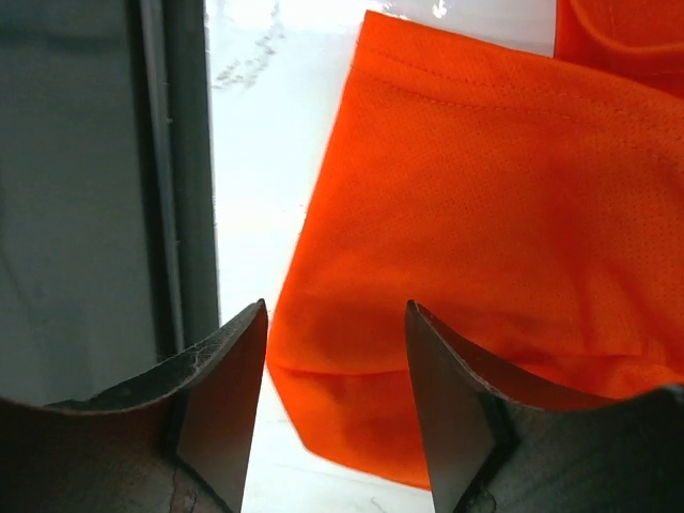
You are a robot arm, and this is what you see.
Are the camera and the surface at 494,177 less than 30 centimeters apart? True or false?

true

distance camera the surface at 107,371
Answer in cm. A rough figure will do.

20

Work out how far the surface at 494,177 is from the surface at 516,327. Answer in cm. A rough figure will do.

5

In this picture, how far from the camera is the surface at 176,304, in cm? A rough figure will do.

18

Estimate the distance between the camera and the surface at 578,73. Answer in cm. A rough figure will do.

12

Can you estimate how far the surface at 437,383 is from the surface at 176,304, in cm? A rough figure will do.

13

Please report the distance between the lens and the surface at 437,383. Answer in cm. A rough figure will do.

10

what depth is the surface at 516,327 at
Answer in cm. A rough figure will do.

15

